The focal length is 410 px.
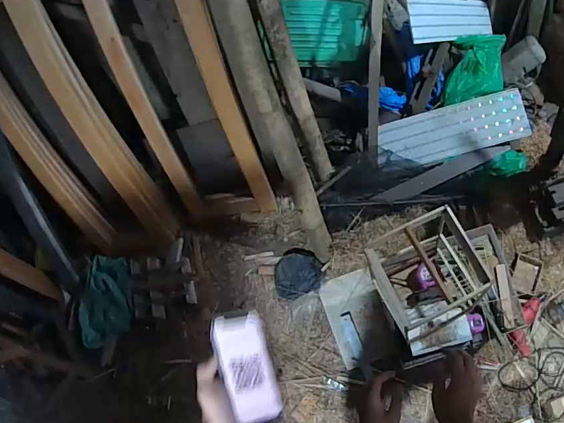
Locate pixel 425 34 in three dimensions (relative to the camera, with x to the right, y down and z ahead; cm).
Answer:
(53.1, -69.4, 140.7)

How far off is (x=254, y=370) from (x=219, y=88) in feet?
3.652

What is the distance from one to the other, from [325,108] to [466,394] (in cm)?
156.5

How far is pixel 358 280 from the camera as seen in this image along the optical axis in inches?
61.37

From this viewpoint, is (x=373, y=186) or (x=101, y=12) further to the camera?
(x=373, y=186)

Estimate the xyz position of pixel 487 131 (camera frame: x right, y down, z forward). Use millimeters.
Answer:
(817, -326, 1470)

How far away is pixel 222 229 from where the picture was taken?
2.309 metres

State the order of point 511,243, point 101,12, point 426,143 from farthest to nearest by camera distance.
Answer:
point 426,143
point 511,243
point 101,12

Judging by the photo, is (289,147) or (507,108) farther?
(507,108)

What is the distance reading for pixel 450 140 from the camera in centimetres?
155.2

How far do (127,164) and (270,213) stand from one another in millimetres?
662

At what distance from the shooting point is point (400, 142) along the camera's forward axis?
5.324 feet

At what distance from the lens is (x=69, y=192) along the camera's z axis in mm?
1734

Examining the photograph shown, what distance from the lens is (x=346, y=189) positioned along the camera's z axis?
1.602 meters

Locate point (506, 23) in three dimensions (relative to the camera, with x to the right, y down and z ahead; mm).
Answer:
(1088, -967, 1671)

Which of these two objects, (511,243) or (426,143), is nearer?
(511,243)

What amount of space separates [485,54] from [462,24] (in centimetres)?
20.3

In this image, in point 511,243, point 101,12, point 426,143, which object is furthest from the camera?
point 426,143

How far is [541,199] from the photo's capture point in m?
1.339

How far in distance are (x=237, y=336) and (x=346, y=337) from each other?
1.032 m

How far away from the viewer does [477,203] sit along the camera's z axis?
1536 millimetres

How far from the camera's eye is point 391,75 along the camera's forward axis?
166.0cm

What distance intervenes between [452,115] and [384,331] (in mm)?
920
